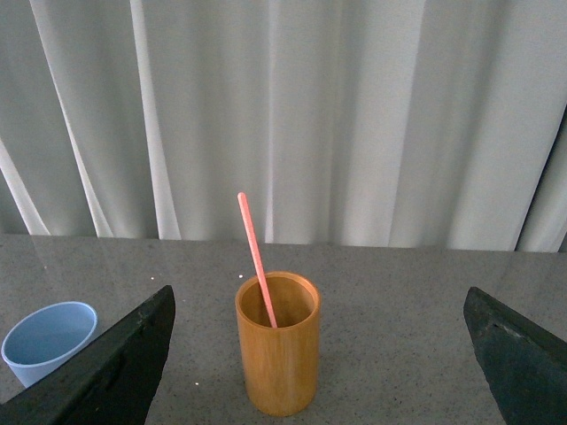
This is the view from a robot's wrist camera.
the surface at (216,171) distance from viewpoint (cm): 61.1
range offset the surface at (322,23) behind the blue cup @ (50,341) (cm): 10.2
the chopstick @ (257,258) depth estimate (cm): 36.0
